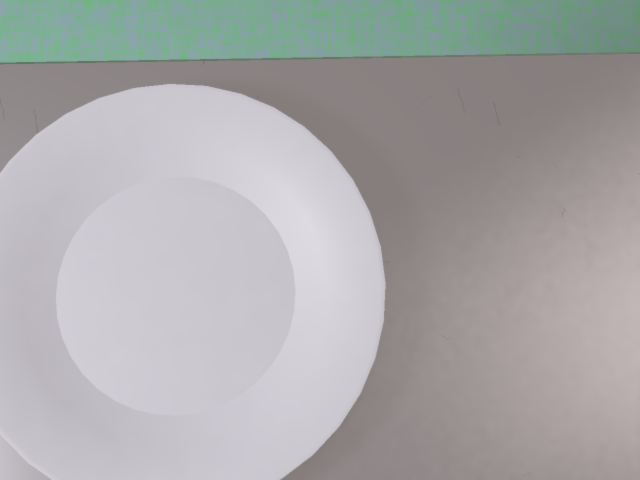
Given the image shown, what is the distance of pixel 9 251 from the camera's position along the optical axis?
57.4cm

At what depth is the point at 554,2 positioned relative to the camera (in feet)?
5.289

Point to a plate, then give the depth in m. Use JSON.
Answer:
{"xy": [181, 290], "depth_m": 0.579}

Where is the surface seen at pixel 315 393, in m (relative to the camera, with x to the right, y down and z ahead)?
(-0.003, 0.092, 0.557)

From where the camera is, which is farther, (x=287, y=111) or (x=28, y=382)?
(x=287, y=111)

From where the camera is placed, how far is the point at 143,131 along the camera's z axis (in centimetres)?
58.6

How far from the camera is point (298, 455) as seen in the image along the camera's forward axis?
54.4 centimetres

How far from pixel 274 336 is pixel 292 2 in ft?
3.753

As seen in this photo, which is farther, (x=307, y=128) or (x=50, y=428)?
(x=307, y=128)

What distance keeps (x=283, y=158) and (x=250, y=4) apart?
1099 mm

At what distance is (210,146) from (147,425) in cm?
17.7

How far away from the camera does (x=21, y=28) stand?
161.2 cm

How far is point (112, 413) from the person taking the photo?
0.565m

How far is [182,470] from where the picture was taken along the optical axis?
55.0 centimetres

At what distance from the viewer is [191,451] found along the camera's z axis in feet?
1.824

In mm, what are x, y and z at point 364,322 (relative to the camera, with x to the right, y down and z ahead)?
(27, 50, 559)

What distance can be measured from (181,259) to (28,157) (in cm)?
11.3

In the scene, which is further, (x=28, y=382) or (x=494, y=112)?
(x=494, y=112)
